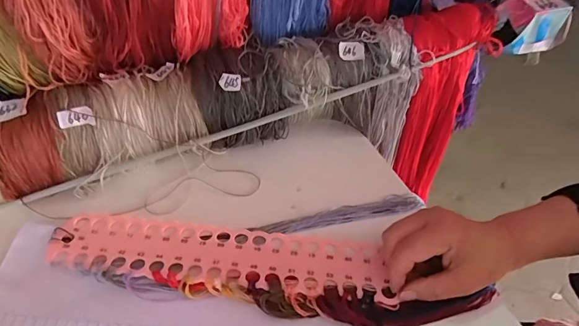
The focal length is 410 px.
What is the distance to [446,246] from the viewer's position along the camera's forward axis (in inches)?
12.07

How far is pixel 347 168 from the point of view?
42.8 centimetres

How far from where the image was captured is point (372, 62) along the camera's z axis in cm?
40.9

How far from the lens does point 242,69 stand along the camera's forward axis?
1.225ft

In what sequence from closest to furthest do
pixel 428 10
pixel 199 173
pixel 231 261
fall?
pixel 231 261 < pixel 199 173 < pixel 428 10

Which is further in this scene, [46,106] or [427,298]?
[46,106]

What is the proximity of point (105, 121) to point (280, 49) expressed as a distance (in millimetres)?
179

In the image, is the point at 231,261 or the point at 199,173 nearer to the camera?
the point at 231,261

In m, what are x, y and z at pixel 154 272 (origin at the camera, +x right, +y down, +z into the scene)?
(-0.108, 0.088, 0.326)

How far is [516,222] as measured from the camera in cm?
33.7

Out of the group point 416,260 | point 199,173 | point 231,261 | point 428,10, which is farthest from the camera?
point 428,10

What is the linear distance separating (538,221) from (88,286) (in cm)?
36.1

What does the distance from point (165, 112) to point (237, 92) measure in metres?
0.07

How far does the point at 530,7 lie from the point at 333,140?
24.7cm

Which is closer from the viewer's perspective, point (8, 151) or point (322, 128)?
point (8, 151)

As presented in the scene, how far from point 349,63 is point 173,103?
17.3 cm

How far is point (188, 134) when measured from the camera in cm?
38.2

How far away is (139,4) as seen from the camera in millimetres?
332

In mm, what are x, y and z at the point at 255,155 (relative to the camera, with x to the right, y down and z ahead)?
(-36, -7, 428)

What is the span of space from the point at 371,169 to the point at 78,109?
28.4 cm

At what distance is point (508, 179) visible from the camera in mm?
1590

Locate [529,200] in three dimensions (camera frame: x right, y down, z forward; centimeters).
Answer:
(95.7, 14.9, 162.5)

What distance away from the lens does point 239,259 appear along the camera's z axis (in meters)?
0.34
